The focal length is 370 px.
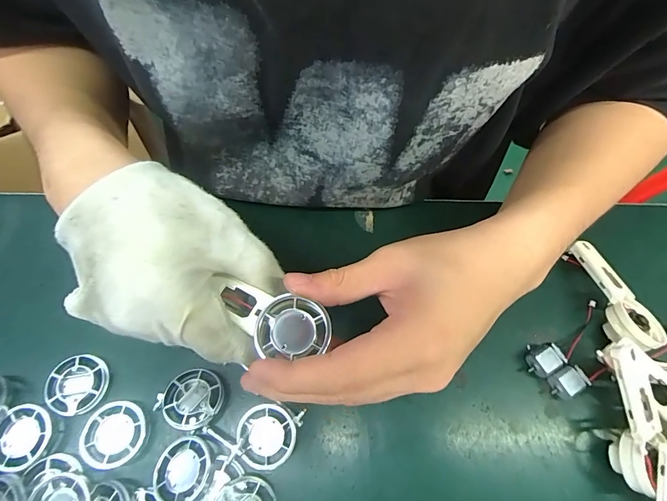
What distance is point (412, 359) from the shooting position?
0.536 ft

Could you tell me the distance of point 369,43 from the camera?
19.2 centimetres

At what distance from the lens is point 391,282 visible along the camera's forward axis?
0.191 metres

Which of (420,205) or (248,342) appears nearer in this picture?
(248,342)

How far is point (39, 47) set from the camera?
266 mm

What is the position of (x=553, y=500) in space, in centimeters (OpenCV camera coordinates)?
(15.4, 17.6, 26.2)

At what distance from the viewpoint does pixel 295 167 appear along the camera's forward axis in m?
0.284

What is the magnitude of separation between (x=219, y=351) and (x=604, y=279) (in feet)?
0.946

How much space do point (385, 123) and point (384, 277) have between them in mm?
102

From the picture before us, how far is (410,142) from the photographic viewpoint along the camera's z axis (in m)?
0.247

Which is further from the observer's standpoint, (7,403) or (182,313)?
(7,403)

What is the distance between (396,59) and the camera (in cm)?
20.0

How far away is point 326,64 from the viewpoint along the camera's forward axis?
20.9 cm

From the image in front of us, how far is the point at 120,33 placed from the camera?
0.632ft

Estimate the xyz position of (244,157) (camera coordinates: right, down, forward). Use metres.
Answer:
(-0.069, -0.072, 0.289)

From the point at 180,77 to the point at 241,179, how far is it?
0.100 metres

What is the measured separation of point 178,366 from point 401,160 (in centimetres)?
21.9

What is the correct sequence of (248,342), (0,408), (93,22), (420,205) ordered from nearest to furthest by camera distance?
(248,342) < (93,22) < (0,408) < (420,205)

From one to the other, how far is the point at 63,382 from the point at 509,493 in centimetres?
32.7

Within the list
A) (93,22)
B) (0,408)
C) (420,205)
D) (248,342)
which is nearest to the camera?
(248,342)

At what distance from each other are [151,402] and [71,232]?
0.132 metres

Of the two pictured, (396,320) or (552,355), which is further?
(552,355)

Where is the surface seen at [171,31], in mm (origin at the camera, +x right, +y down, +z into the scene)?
(-83, -112, 191)
